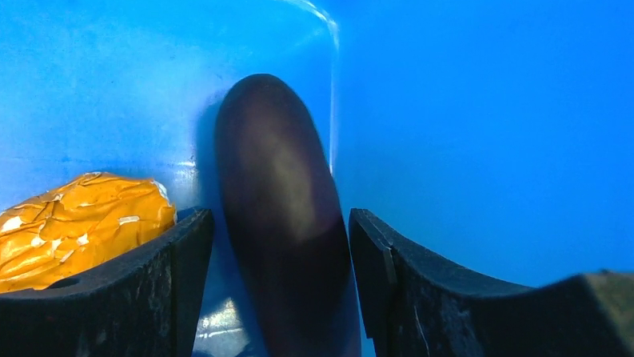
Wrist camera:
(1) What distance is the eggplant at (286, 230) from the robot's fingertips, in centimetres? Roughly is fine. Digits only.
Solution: 3
